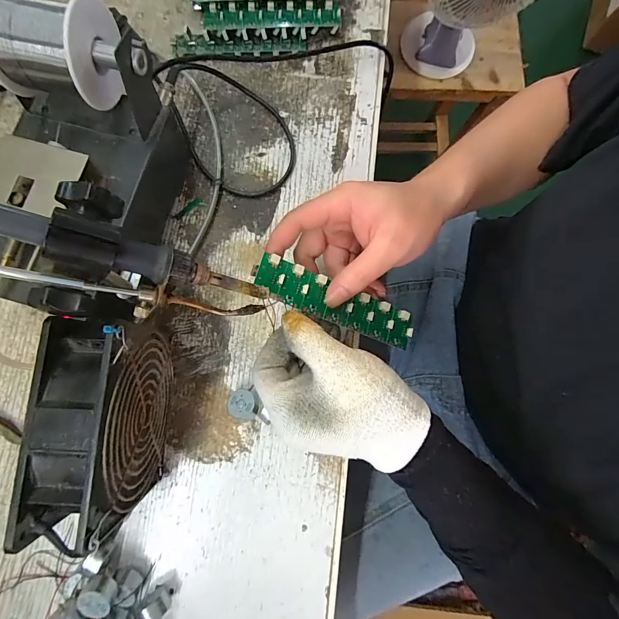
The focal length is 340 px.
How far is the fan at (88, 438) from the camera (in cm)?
23.7
